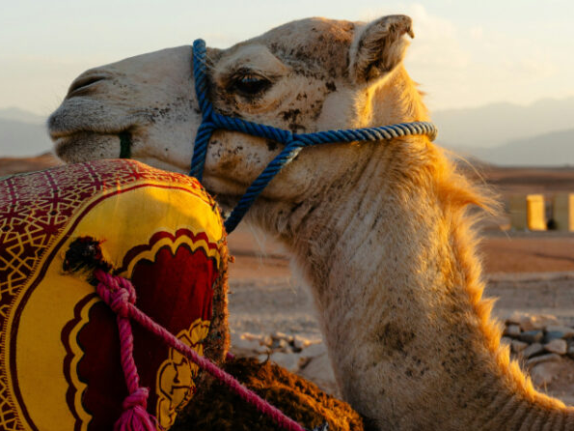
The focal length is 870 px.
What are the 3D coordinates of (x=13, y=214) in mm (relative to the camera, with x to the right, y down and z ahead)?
(-642, -3, 2005)

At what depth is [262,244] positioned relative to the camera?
323 cm

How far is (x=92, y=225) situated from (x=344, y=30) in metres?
1.51

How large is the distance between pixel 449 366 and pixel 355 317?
336mm

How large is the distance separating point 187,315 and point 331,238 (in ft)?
3.14

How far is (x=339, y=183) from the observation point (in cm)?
303

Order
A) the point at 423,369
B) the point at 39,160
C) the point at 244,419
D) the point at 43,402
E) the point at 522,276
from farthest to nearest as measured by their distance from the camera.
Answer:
the point at 39,160 → the point at 522,276 → the point at 423,369 → the point at 244,419 → the point at 43,402

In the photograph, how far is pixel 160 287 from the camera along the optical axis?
2.09 meters

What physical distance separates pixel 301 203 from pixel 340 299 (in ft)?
1.19

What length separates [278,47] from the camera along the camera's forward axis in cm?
310

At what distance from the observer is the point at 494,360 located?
2934 mm

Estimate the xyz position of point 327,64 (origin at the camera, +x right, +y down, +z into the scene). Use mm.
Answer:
(142, -532, 3055)

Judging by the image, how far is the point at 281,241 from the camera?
318 cm

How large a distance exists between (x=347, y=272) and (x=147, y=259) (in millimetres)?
1049

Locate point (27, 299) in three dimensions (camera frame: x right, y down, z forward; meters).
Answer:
(-0.58, 0.19, 1.93)

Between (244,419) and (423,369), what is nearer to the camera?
(244,419)

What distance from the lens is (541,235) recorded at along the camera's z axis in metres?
22.8

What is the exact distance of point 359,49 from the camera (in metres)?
2.96

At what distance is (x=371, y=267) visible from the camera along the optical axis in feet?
9.59

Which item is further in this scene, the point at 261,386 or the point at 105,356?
the point at 261,386

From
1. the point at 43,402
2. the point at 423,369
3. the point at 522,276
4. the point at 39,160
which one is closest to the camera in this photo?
the point at 43,402

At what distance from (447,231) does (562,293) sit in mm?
9685

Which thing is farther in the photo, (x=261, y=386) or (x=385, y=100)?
(x=385, y=100)
